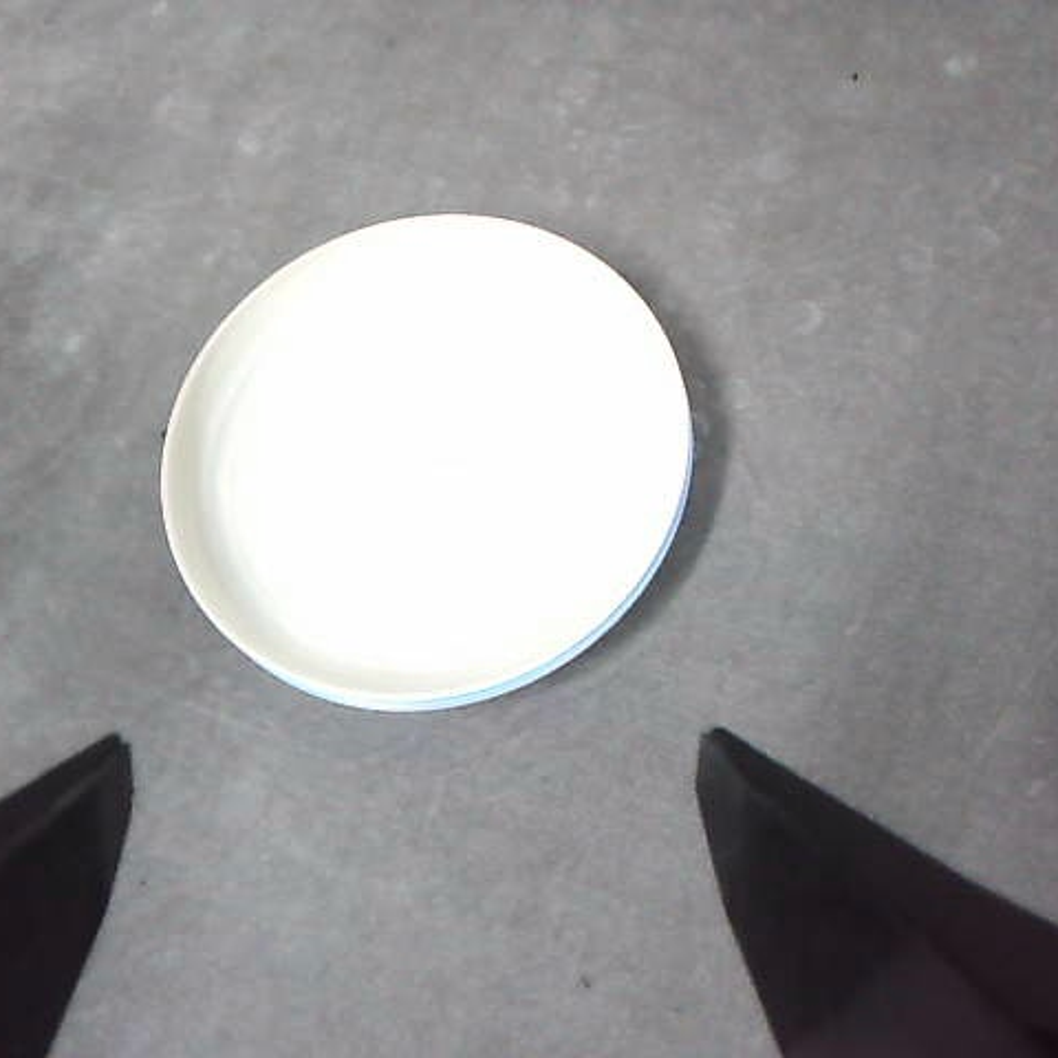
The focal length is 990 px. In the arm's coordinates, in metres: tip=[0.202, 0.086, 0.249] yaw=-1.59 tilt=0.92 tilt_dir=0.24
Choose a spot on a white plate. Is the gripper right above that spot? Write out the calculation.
White plate: pixel (424, 457)
Where the gripper would land: (633, 956)
Gap right in the picture ≈ -0.065 m
Gap up in the picture ≈ 0.186 m
Picture right, in the arm's axes = (cos(yaw), sin(yaw)) = (cos(-1.59), sin(-1.59)) = (-0.019, -1.000)
Picture up, in the arm's axes = (-sin(yaw), cos(yaw)) = (1.000, -0.019)
Move = gap right × picture right + gap up × picture up = -0.065 × (-0.019, -1.000) + 0.186 × (1.000, -0.019) = (0.187, 0.061) m
Target = tip + move = (0.202, 0.086) + (0.187, 0.061) = (0.389, 0.147) m
Distance to move = √(0.187² + 0.061²) = 0.197 m
Lined up (within 0.02 m)? 0.197 ≥ 0.02, so no
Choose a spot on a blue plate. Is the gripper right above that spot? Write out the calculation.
Blue plate: pixel (668, 519)
Where the gripper would land: (633, 956)
Gap right in the picture ≈ 0.028 m
Gap up in the picture ≈ 0.138 m
Picture right, in the arm's axes = (cos(yaw), sin(yaw)) = (cos(-1.59), sin(-1.59)) = (-0.019, -1.000)
Picture up, in the arm's axes = (-sin(yaw), cos(yaw)) = (1.000, -0.019)
Move = gap right × picture right + gap up × picture up = 0.028 × (-0.019, -1.000) + 0.138 × (1.000, -0.019) = (0.137, -0.031) m
Target = tip + move = (0.202, 0.086) + (0.137, -0.031) = (0.339, 0.055) m
Distance to move = √(0.137² + (-0.031)²) = 0.140 m
Lined up (within 0.02 m)? 0.140 ≥ 0.02, so no
